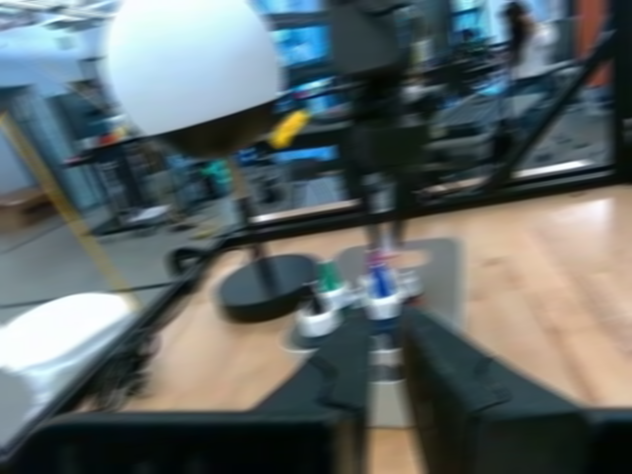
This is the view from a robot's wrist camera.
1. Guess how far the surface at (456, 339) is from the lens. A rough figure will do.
8 centimeters.
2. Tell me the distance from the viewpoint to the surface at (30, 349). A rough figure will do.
118 centimeters.
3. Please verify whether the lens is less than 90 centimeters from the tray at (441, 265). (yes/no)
Yes.
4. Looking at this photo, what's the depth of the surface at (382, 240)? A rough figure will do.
42 centimeters.
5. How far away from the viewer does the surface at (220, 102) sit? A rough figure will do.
45 centimeters.
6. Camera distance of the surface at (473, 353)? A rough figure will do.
7 centimeters.
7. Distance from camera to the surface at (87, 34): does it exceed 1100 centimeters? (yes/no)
No.
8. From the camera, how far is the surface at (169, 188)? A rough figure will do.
500 centimeters.
